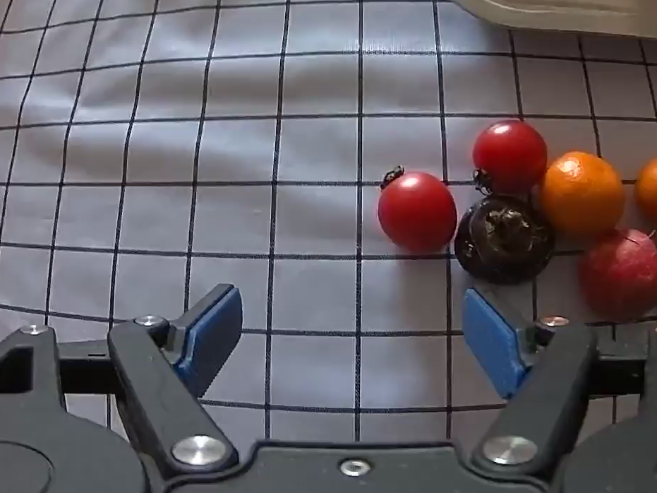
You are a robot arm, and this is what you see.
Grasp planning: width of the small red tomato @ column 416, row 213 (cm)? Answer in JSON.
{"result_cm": 3.5}
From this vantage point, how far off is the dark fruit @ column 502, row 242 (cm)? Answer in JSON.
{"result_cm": 21.9}
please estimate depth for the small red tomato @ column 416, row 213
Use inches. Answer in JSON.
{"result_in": 8.7}
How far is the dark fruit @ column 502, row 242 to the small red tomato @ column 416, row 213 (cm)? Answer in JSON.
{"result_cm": 3.9}
